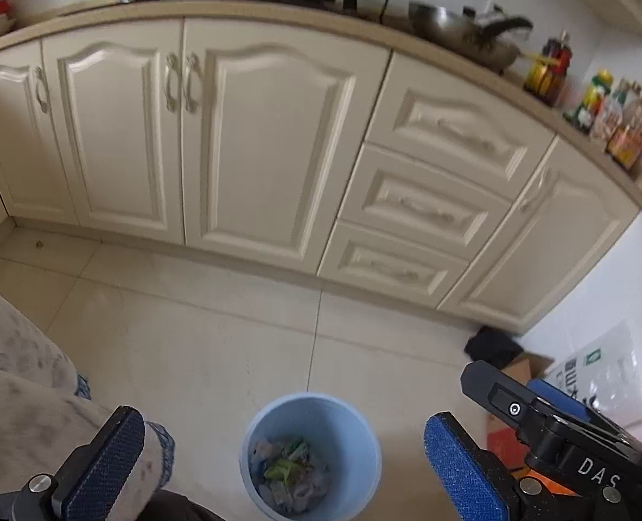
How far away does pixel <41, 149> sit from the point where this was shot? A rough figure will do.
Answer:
26 in.
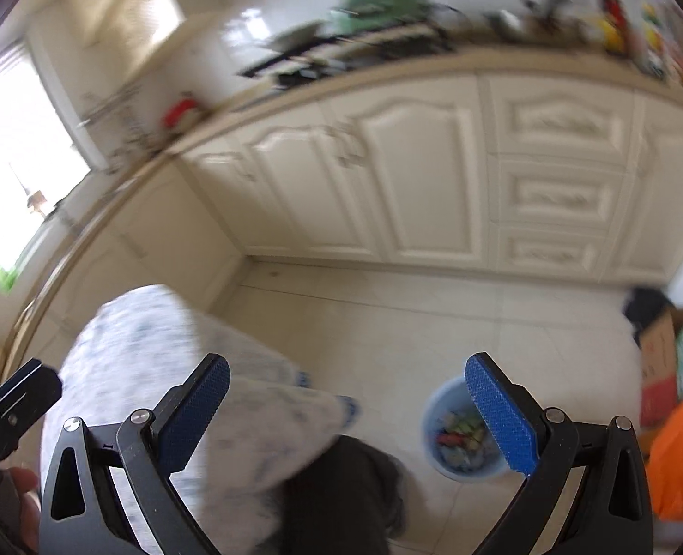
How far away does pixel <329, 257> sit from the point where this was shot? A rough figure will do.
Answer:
47 in.
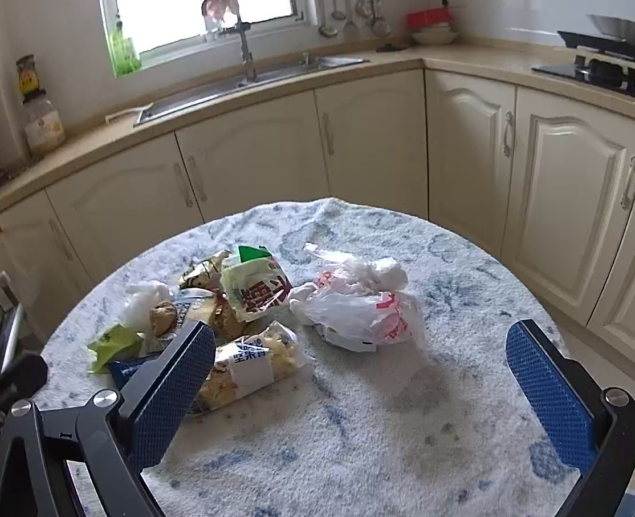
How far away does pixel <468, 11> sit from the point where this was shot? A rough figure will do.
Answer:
48 in.
